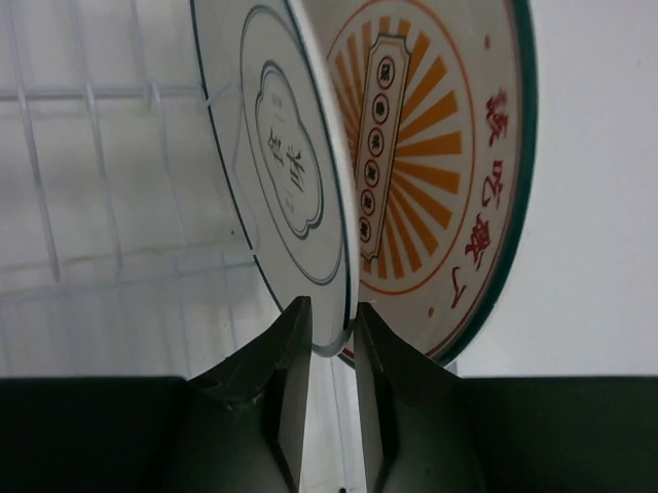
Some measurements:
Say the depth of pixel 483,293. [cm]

11.9 cm

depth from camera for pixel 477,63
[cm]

11.0 cm

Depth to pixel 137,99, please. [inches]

9.9 in

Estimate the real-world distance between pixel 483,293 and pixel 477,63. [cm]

6.5 cm

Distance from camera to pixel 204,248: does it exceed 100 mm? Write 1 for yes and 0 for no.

1

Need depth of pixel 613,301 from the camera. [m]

0.384 m

